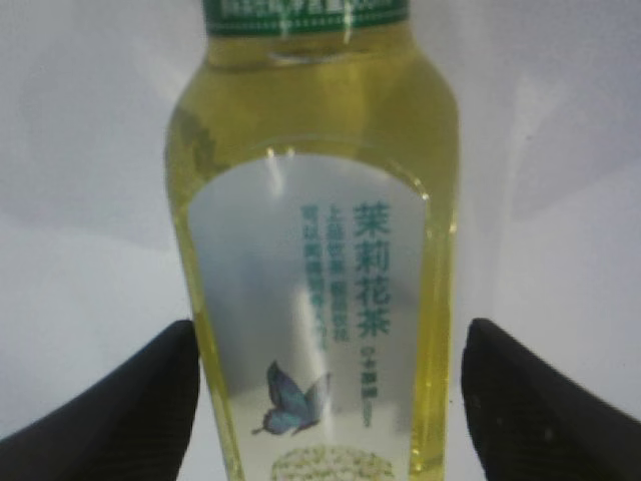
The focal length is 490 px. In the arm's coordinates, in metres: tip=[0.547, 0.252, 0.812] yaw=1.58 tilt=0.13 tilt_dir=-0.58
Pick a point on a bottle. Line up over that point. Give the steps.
Bottle: at (322, 200)
Going straight down, the gripper lands at: (329, 354)
Error right in the picture ≈ -0.001 m
Error up in the picture ≈ 0.049 m
Picture right, in the arm's axes = (cos(yaw), sin(yaw)) = (cos(1.58), sin(1.58)) = (-0.009, 1.000)
Picture up, in the arm's axes = (-sin(yaw), cos(yaw)) = (-1.000, -0.009)
Move = error right · picture right + error up · picture up = -0.001 · (-0.009, 1.000) + 0.049 · (-1.000, -0.009) = (-0.049, -0.001) m
Target = tip + move = (0.547, 0.252) + (-0.049, -0.001) = (0.498, 0.251) m
Distance to move = √((-0.049)² + (-0.001)²) = 0.049 m
Lined up already (within 0.02 m)? 0.049 ≥ 0.02, so no
